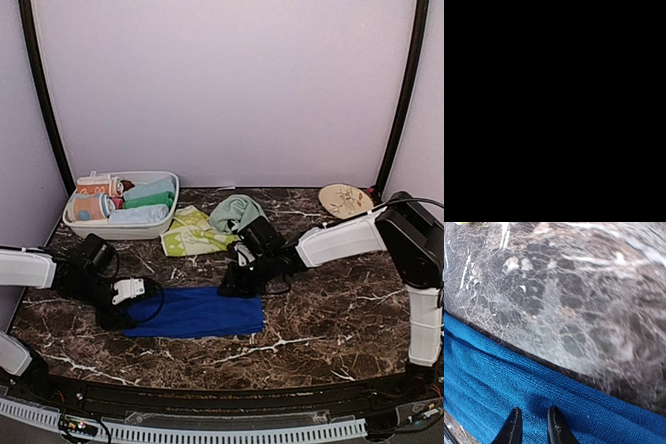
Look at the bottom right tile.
fingers to the blue towel near <483, 379> forward along the approach axis: 3.8 centimetres
the blue towel near <483, 379> L/R of the jaws: left
